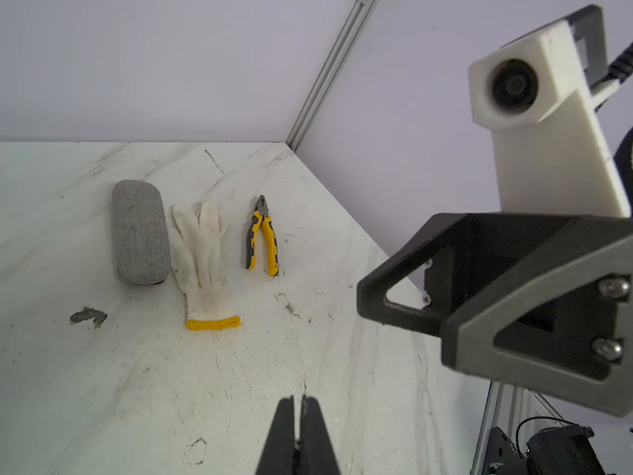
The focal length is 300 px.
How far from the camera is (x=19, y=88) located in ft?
1.230

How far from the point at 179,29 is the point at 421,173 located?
54.5 cm

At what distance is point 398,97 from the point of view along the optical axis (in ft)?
2.337

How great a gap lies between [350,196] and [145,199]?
0.542 metres

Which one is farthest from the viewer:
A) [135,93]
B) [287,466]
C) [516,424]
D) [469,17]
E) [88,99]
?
[469,17]

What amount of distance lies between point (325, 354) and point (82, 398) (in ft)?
0.943

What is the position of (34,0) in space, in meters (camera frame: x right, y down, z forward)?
(-0.324, -0.254, 0.335)

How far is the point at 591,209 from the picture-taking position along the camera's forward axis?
0.138 meters

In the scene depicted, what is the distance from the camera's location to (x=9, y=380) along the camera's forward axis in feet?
0.785

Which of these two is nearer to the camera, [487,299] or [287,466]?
[287,466]

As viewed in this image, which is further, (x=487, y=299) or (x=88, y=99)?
(x=88, y=99)

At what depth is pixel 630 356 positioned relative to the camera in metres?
0.112

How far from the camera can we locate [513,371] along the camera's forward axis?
0.104 m

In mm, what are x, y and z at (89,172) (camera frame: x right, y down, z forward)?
(-327, -87, 419)

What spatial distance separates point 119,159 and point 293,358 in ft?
1.290

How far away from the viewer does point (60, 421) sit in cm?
24.1

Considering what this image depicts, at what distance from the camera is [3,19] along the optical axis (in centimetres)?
32.7

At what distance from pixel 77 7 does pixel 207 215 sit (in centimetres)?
28.6

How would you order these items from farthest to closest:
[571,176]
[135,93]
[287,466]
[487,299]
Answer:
1. [135,93]
2. [571,176]
3. [487,299]
4. [287,466]

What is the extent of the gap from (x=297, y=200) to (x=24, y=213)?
17.72 inches

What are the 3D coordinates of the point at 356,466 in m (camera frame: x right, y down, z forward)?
(0.045, 0.253, 0.356)

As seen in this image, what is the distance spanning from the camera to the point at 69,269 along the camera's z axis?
1.059ft

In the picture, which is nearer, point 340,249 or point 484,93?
point 484,93
